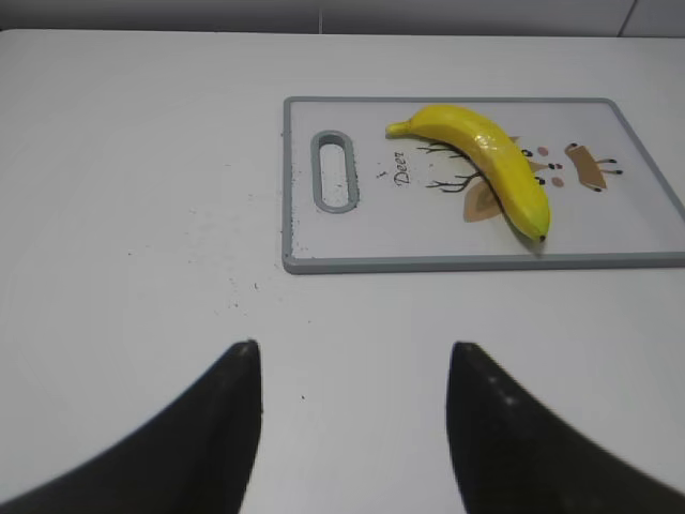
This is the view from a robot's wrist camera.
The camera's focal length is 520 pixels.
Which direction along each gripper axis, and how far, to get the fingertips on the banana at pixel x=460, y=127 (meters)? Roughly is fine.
Go 0.10 metres to the right, 0.00 metres up and 0.40 metres forward.
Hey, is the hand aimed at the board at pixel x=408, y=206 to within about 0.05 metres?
no
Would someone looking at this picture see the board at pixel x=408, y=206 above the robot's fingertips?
Yes.
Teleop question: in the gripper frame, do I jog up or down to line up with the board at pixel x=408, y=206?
In the gripper frame, pointing straight at the board at pixel x=408, y=206 requires the gripper to move down.
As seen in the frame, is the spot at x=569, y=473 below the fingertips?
Yes.
